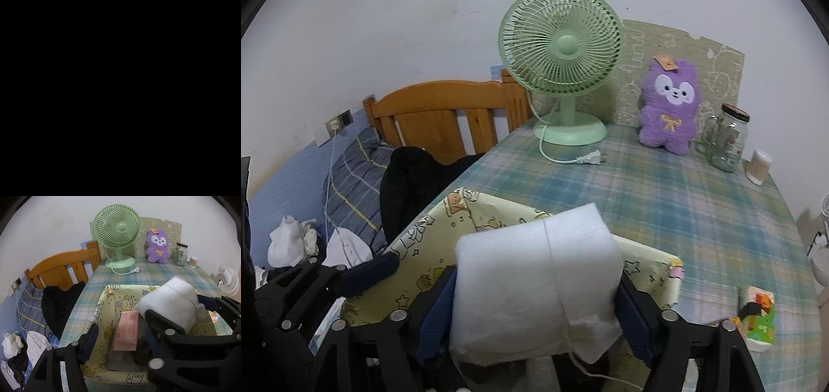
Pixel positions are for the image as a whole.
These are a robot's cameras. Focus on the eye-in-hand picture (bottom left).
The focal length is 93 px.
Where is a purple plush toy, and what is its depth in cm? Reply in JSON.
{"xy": [157, 245], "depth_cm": 41.4}
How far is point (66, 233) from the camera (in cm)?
42.3
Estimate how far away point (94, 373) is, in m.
0.07
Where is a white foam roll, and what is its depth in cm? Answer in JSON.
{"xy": [168, 304], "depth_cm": 9.8}
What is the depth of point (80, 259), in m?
0.56
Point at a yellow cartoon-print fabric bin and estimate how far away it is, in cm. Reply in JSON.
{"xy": [103, 304], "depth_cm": 15.2}
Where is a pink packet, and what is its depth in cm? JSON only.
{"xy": [128, 332], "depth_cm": 15.9}
